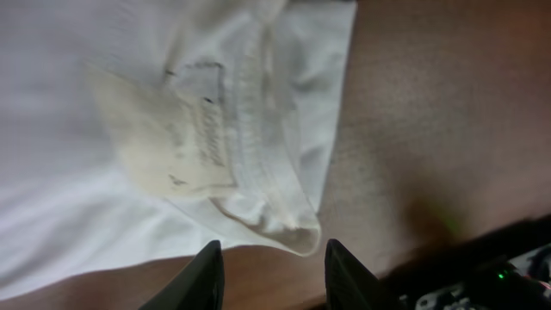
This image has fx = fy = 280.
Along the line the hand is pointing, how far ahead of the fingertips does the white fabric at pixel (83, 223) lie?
approx. 6.7 cm
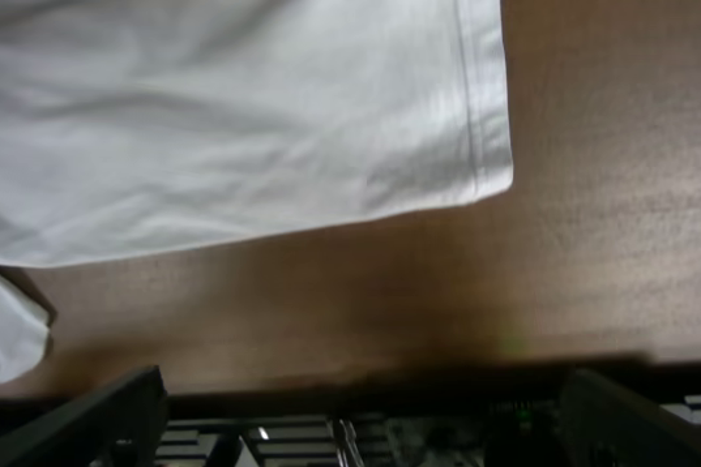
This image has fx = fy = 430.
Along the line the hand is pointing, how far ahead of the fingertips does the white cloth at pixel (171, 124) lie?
approx. 19.1 cm
